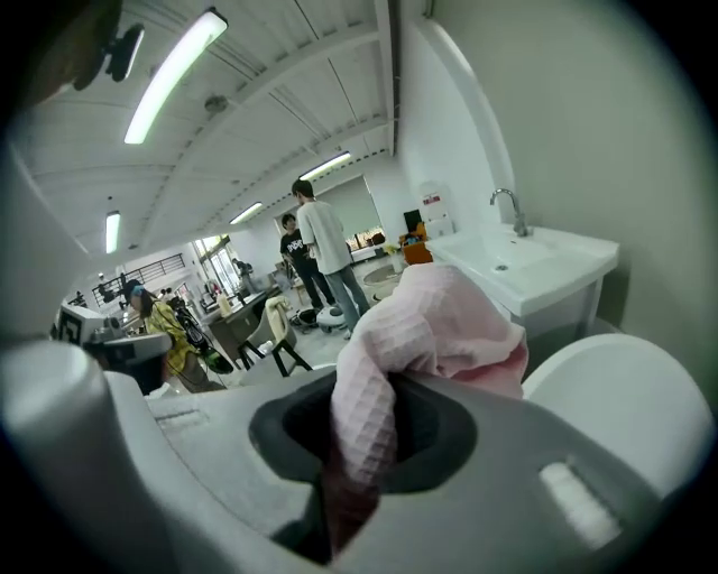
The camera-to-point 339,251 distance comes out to 1.66 m.
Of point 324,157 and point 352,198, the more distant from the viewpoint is point 352,198.
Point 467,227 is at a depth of 1.53 m.
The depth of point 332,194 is 5.10 m.
